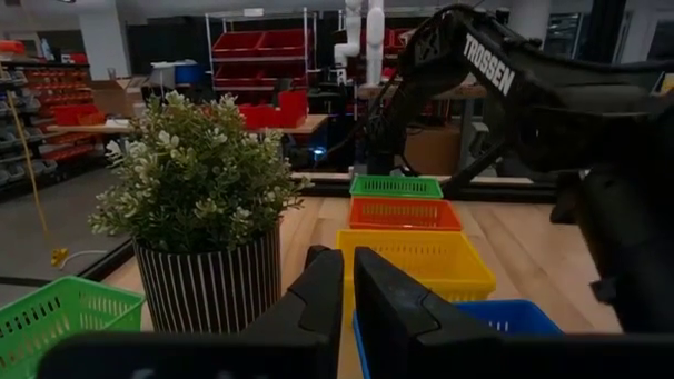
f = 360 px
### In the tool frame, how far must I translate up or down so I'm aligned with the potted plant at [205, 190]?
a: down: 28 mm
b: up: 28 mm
a

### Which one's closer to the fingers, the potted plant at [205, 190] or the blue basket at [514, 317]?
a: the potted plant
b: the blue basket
a

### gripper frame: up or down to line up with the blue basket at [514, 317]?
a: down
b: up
a

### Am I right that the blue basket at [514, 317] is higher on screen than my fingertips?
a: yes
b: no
b

